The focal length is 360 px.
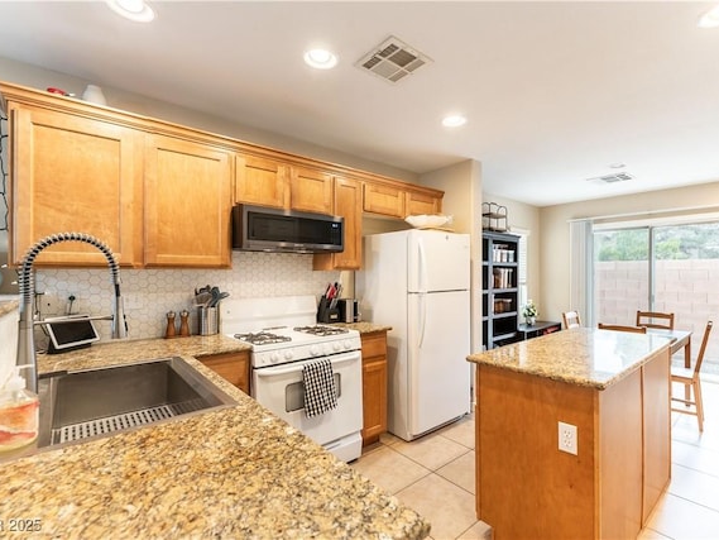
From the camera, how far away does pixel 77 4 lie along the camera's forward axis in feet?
5.19

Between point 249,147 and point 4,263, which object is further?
point 249,147

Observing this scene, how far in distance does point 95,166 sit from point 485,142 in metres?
2.78

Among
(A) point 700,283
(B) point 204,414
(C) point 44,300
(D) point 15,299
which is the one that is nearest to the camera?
(B) point 204,414

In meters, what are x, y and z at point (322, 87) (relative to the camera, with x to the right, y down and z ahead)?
(-0.22, -1.12, 2.23)

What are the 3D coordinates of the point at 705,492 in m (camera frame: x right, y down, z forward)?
(2.19, 1.41, 2.18)

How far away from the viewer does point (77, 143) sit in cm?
193

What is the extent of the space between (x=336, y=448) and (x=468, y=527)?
3.12ft

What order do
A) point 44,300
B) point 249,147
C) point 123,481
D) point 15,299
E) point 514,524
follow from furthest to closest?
point 249,147
point 44,300
point 514,524
point 15,299
point 123,481

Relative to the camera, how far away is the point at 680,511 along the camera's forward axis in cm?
202

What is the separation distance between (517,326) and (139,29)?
16.0ft

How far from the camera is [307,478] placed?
0.72 meters

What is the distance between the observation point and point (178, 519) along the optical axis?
61 cm

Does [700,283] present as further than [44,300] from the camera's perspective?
Yes

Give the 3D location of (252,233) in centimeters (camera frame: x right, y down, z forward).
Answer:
(-70, -24, 239)

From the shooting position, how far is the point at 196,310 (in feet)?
8.40

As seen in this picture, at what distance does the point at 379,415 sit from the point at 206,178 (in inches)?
84.4

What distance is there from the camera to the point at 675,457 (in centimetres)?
261

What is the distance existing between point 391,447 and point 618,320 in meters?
4.19

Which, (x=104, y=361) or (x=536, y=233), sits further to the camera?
(x=536, y=233)

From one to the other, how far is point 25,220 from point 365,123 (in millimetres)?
2092

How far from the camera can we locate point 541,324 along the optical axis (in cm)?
531

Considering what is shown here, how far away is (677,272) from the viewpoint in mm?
4499
